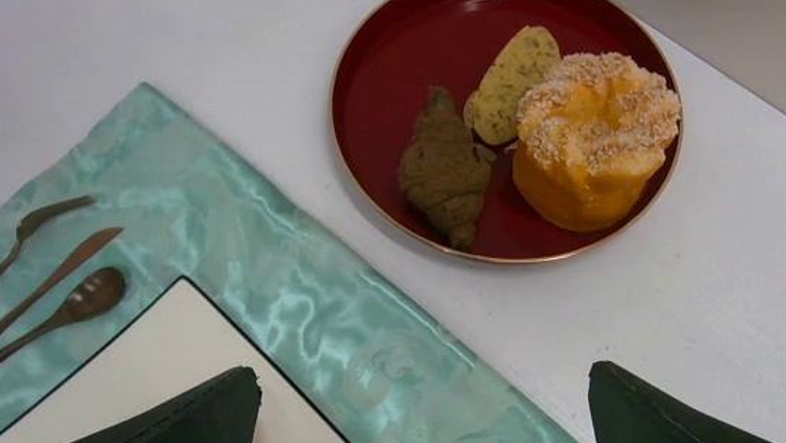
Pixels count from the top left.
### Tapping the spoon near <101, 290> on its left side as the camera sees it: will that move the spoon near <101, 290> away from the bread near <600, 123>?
no

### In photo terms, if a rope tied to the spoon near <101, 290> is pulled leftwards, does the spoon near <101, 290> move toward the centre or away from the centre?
away from the centre

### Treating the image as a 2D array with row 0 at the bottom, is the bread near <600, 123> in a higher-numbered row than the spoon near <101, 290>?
yes

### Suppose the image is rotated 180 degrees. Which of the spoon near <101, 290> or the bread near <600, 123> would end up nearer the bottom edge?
the bread

